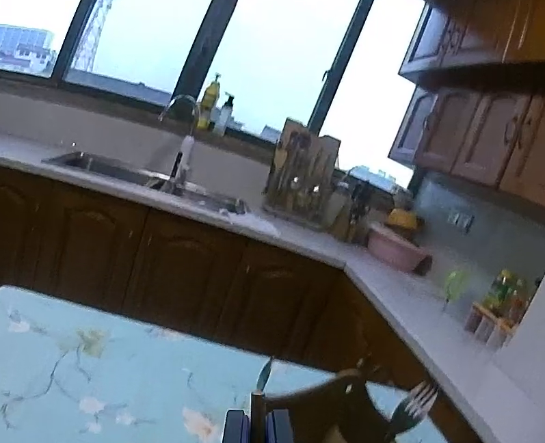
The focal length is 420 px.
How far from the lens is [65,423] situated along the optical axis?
1.235 feet

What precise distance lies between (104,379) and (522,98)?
4.784 feet

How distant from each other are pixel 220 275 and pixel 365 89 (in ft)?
4.34

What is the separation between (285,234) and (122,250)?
0.60 metres

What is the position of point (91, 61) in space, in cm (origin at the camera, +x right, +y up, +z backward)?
(-88.0, 85.3, -189.1)

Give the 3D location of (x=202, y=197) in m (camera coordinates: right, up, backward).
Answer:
(-0.282, 0.102, -1.701)

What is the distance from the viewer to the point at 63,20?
180.8 centimetres

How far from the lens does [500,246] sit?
154.0cm

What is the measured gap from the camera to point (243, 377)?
0.60m

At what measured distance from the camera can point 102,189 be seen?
132.5 centimetres

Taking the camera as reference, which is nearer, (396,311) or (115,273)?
(396,311)

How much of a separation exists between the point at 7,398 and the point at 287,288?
120.0 centimetres

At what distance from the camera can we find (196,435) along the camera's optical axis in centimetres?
44.5

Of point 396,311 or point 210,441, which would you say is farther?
point 396,311

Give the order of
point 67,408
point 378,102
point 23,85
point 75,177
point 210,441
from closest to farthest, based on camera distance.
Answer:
1. point 67,408
2. point 210,441
3. point 75,177
4. point 23,85
5. point 378,102

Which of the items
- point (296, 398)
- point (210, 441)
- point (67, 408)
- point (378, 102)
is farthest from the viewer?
point (378, 102)

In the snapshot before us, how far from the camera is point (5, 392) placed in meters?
0.38

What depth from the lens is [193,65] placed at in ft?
6.51

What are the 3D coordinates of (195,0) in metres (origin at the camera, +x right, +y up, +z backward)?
(-0.366, 1.149, -1.919)

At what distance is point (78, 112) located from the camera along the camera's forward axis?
1.78 meters

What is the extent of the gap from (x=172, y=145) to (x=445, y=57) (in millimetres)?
1261

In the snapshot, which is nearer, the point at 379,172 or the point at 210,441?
the point at 210,441

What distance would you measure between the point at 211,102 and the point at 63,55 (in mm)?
818
